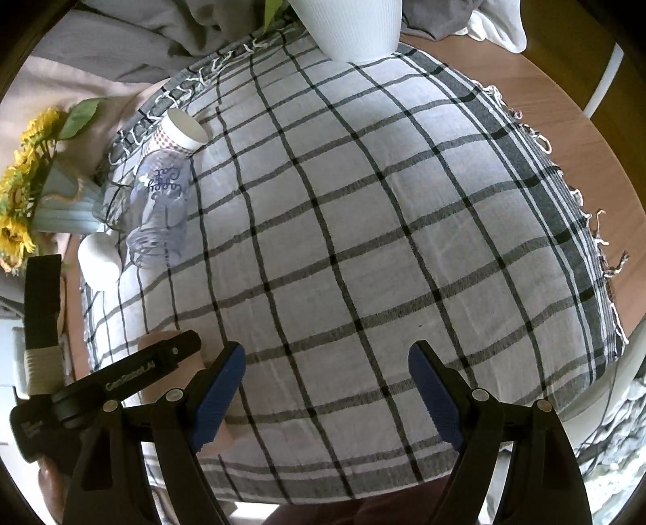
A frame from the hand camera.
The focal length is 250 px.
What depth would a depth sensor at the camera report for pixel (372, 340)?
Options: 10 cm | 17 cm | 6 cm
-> 17 cm
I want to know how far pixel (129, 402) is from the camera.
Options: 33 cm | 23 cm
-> 23 cm
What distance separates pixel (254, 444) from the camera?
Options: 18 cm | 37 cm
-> 18 cm
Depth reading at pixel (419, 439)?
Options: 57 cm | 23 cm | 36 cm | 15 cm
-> 15 cm
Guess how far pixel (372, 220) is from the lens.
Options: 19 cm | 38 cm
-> 19 cm
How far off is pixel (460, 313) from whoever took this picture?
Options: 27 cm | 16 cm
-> 16 cm
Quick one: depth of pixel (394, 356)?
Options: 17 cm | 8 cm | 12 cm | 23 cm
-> 17 cm
